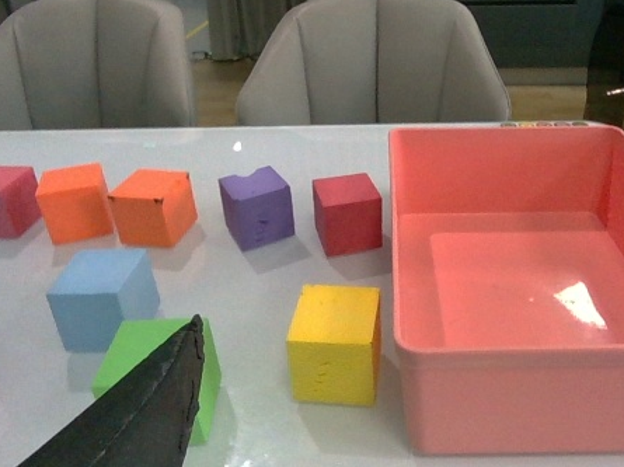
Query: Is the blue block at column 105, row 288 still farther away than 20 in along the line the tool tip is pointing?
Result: No.
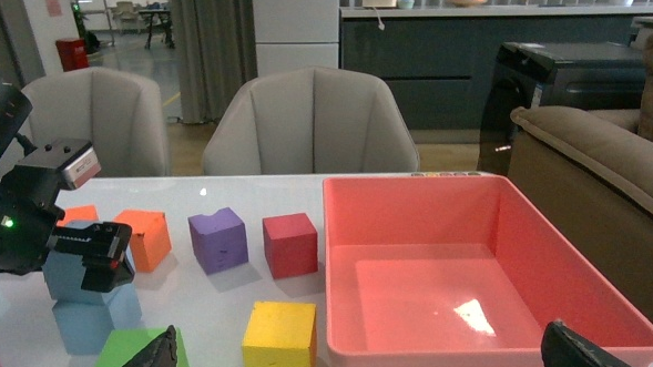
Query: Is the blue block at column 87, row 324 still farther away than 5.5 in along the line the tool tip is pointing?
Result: Yes.
